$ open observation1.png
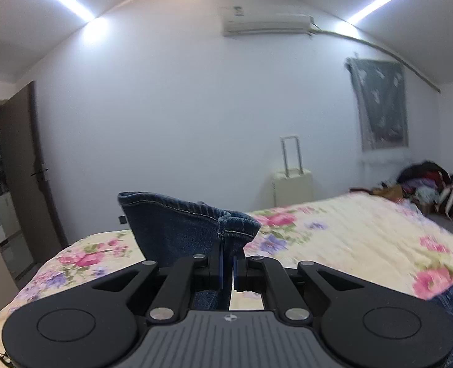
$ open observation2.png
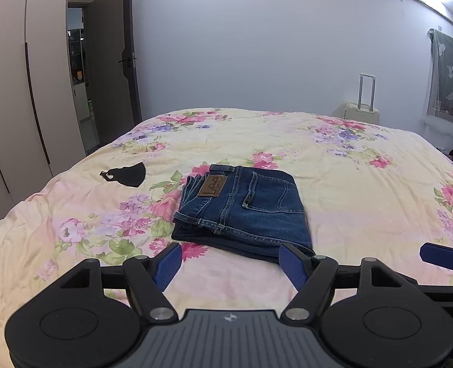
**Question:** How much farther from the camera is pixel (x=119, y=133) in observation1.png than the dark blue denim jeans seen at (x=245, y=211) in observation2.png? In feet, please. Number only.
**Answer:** 5.1

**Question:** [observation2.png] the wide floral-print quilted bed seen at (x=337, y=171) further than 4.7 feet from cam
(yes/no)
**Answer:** no

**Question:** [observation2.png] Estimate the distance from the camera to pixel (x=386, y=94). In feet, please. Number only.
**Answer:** 6.1

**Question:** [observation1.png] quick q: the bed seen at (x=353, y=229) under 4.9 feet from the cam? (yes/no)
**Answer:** yes

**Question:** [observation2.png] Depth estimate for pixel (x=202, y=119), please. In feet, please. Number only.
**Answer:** 3.7

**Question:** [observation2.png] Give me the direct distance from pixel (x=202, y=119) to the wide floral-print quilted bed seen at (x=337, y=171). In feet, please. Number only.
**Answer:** 2.4

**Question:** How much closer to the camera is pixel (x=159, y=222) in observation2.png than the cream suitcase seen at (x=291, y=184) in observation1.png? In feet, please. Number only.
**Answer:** 4.9

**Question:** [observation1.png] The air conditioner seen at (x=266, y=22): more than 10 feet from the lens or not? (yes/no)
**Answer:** no

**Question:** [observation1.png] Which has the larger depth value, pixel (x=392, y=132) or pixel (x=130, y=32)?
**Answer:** pixel (x=392, y=132)

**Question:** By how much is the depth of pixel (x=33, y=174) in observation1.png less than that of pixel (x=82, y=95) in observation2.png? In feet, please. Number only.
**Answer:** 6.0

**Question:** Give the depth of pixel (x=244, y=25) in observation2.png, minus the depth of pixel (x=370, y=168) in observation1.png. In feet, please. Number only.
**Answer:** -1.1

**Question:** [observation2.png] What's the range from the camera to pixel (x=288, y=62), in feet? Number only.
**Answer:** 6.6

